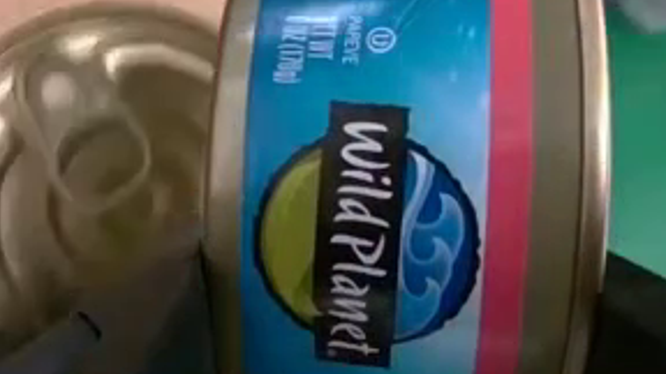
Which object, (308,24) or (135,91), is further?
(135,91)

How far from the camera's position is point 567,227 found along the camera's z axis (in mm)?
79

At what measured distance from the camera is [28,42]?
0.115 meters

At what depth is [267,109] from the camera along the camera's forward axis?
0.083m

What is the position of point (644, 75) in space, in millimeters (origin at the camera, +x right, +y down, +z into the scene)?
(229, -84, 559)

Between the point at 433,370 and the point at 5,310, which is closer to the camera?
the point at 433,370

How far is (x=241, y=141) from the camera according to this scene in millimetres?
83

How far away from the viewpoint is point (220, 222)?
85 mm

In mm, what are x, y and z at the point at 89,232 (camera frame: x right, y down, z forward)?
(-40, 7, 120)

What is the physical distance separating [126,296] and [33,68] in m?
0.054

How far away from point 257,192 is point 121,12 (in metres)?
0.051

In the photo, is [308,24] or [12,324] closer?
[308,24]

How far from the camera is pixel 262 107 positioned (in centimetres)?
8.3

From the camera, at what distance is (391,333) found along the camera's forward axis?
8.5cm

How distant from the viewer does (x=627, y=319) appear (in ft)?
0.246

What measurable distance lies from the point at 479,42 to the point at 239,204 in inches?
1.25

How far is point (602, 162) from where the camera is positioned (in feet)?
0.259

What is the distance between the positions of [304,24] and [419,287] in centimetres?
3.2

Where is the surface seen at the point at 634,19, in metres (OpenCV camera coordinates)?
(0.224, -0.125, 0.559)

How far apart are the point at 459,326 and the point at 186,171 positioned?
5.6 centimetres
